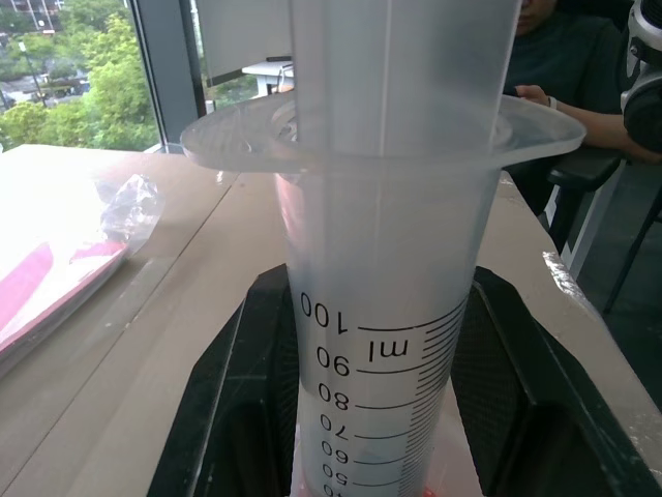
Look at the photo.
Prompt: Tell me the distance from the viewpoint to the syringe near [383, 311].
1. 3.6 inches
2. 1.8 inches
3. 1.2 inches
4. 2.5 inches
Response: 4

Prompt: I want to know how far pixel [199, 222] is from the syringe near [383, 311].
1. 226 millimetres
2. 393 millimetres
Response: 2

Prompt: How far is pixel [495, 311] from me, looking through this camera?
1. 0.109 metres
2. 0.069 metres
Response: 2

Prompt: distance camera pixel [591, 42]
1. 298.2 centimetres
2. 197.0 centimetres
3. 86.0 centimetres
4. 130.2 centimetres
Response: 3

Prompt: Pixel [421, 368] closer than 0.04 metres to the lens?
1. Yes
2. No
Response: 2

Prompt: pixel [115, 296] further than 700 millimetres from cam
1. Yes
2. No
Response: 2

